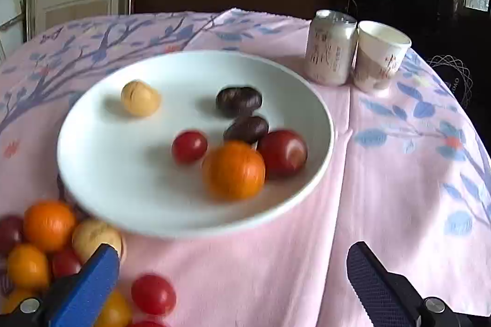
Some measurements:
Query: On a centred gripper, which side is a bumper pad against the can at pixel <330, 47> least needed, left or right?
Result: Left.
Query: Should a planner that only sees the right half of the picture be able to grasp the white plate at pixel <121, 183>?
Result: No.
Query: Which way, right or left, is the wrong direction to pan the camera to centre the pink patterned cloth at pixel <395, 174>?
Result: Left.
